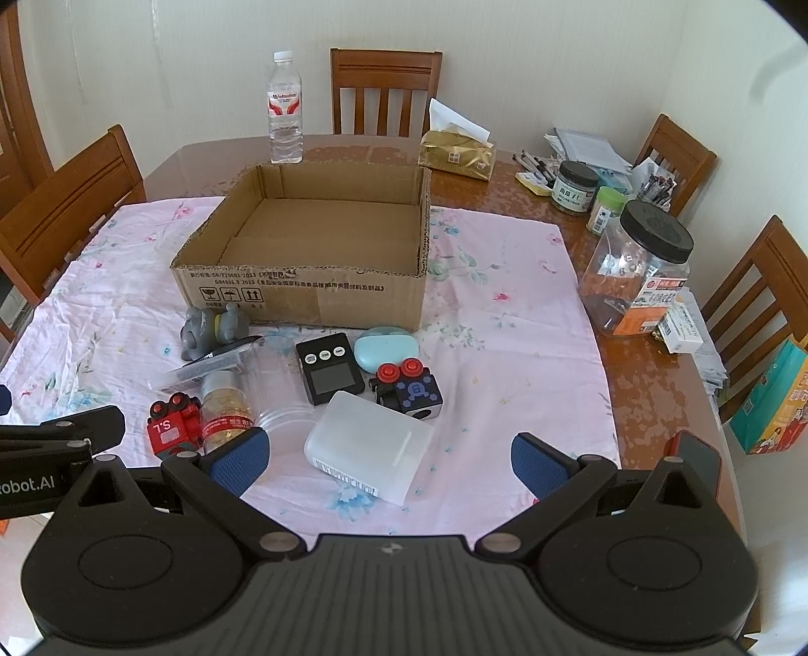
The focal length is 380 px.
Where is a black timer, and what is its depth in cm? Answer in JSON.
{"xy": [329, 367], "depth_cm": 34.0}
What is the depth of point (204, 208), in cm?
51.1
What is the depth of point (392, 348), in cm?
34.0
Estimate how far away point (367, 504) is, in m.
0.270
